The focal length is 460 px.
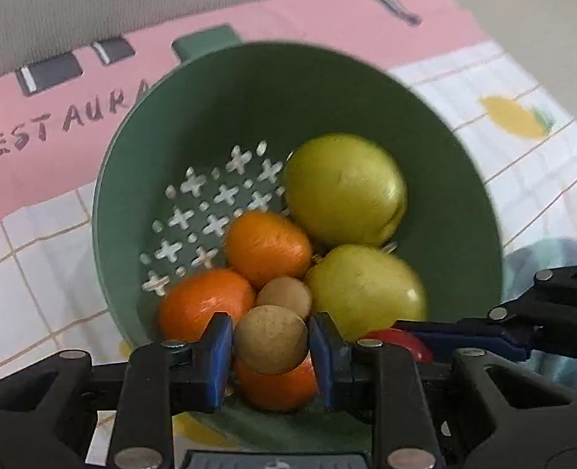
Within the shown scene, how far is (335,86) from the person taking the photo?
0.791 feet

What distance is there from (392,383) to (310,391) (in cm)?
12.7

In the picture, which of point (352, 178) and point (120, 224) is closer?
point (120, 224)

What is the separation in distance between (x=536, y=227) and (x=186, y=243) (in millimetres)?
251

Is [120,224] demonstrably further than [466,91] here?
No

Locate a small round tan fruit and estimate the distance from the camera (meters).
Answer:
(272, 338), 0.137 meters

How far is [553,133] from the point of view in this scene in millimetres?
367

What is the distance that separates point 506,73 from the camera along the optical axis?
0.392 meters

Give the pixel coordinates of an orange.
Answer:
(278, 382)

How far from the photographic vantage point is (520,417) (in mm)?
64

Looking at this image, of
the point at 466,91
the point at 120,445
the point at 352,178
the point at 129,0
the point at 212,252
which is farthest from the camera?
the point at 466,91

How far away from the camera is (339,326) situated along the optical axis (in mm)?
208

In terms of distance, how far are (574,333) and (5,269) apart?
256mm

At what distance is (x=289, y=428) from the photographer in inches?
7.45

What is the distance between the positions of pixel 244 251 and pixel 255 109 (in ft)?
0.266

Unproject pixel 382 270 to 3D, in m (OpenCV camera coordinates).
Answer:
(0.044, 0.017, 0.214)

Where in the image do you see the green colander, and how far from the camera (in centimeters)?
(449,147), 23.8 centimeters

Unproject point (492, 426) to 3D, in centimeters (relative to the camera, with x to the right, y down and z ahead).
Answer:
(3.3, 3.1, 6.5)

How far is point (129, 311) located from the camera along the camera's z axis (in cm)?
17.9

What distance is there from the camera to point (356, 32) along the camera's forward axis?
0.361 metres
